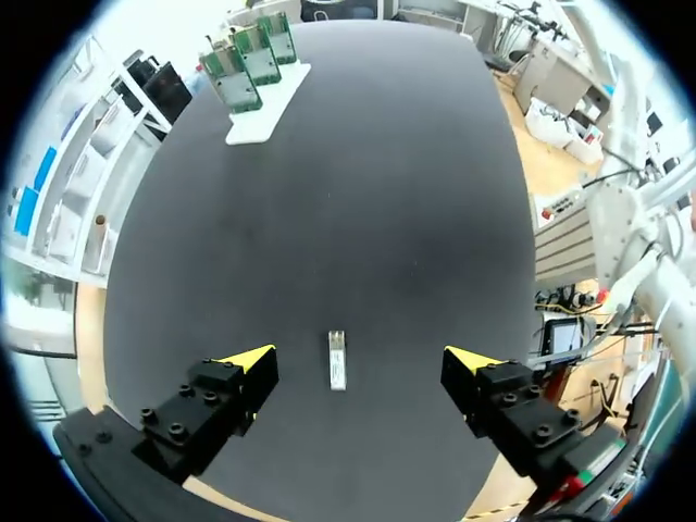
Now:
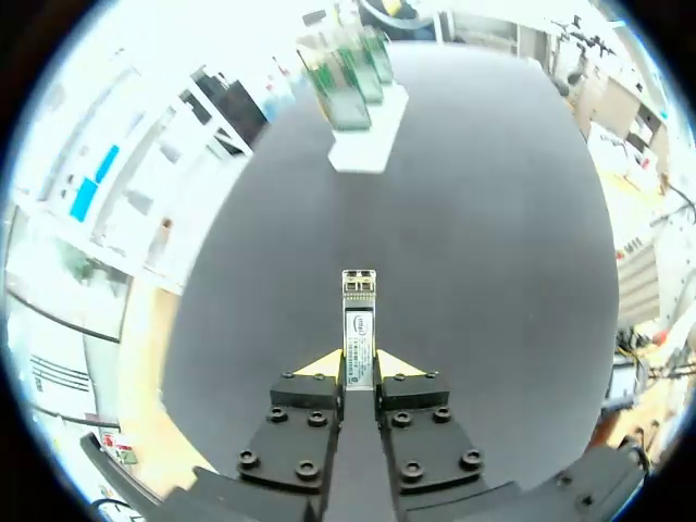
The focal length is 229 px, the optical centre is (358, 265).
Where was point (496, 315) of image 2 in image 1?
[372, 277]
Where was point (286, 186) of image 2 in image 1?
[188, 170]
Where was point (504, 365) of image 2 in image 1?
[385, 329]
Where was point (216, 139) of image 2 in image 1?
[146, 127]
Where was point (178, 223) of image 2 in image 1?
[111, 218]
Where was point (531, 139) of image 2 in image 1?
[434, 103]
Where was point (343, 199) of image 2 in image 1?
[231, 177]
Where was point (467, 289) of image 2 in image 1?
[339, 252]
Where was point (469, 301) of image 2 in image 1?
[341, 264]
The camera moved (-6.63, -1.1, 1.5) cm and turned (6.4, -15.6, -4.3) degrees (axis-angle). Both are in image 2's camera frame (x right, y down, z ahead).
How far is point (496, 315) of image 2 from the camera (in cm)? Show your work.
In image 1: (372, 277)
Lens distortion: too large to triangulate
Depth ≈ 19.5 cm
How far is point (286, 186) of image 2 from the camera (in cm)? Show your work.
In image 1: (188, 170)
Lens distortion: too large to triangulate
Depth ≈ 33.8 cm
